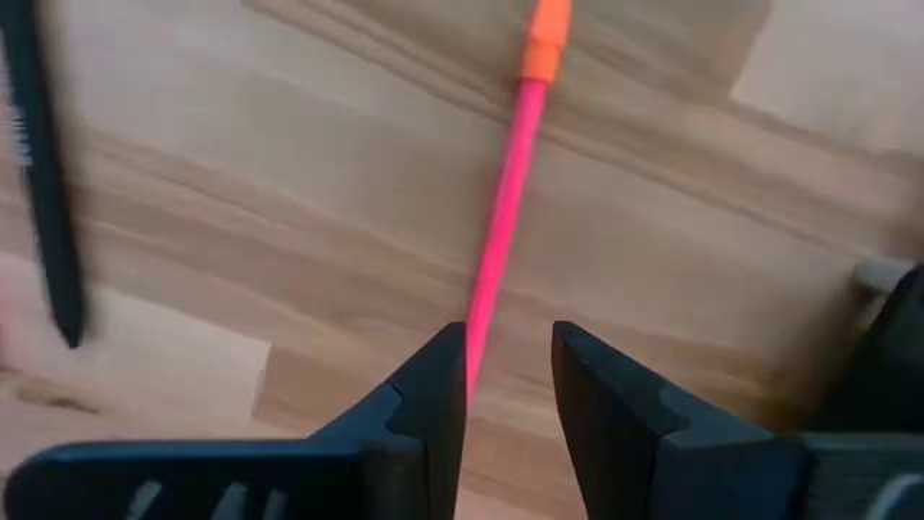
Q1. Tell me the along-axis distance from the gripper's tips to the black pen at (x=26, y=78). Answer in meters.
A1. Estimated 0.057 m.

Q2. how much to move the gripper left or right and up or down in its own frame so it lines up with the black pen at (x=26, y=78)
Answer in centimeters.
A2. The sideways and vertical offset from the gripper's axis to the black pen at (x=26, y=78) is 14.7 cm left and 5.8 cm up.

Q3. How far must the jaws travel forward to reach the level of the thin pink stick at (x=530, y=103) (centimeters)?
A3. Around 5.5 cm forward.

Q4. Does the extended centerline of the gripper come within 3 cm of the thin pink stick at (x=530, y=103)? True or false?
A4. False.

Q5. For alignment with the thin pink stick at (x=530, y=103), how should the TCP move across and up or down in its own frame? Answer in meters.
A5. The gripper should go 0.007 m right and 0.051 m up.

